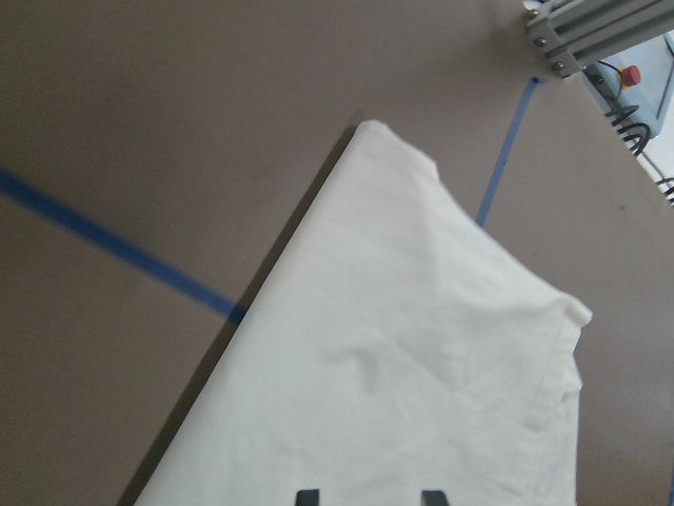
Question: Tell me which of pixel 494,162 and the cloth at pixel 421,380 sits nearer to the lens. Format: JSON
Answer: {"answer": "cloth at pixel 421,380"}

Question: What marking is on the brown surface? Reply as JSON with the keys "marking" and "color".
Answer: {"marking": "straight lines", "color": "blue"}

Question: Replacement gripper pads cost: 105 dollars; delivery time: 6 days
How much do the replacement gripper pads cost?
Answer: 105 dollars

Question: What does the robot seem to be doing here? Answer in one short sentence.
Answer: It seems to be handling or folding a white cloth on a table.

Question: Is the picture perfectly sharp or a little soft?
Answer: A little soft

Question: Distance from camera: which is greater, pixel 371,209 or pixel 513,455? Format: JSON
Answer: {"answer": "pixel 513,455"}

